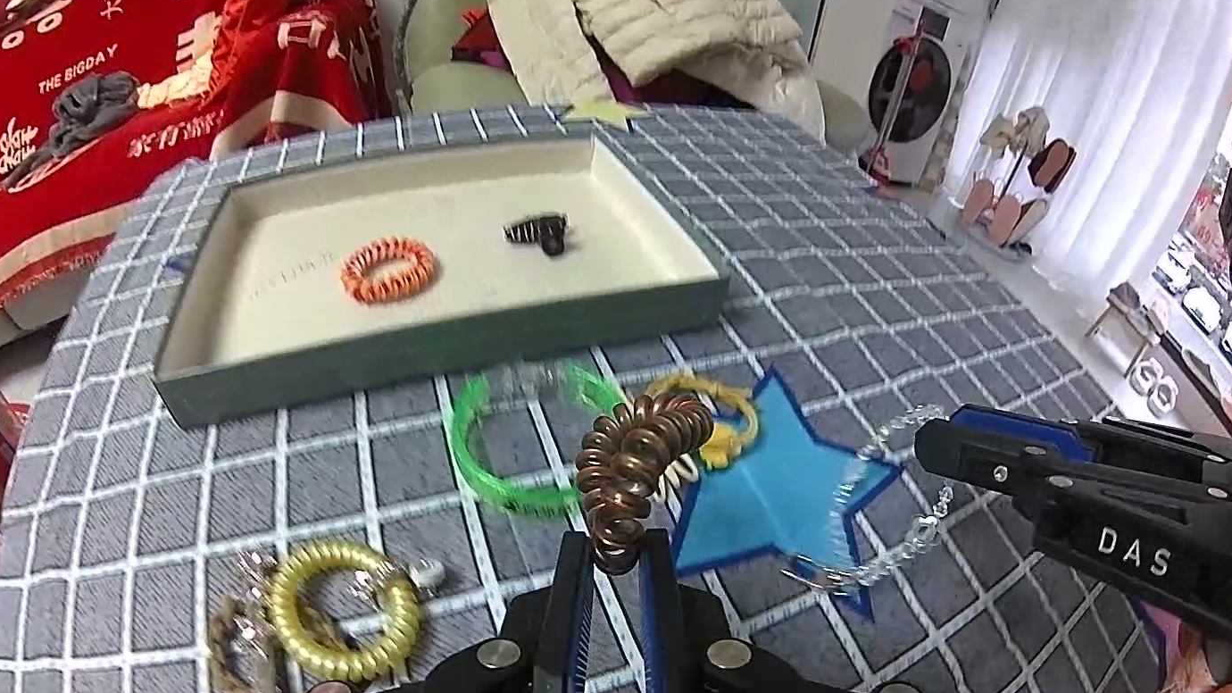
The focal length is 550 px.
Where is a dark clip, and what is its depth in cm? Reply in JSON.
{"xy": [538, 233], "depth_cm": 31.8}
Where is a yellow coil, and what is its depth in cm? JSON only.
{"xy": [344, 622], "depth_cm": 16.6}
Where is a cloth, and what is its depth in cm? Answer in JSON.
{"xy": [923, 294], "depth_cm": 36.8}
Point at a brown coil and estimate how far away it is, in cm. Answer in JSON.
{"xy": [639, 460], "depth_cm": 13.1}
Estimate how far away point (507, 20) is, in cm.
74.3
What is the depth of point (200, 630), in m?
0.149
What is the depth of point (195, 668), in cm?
13.8
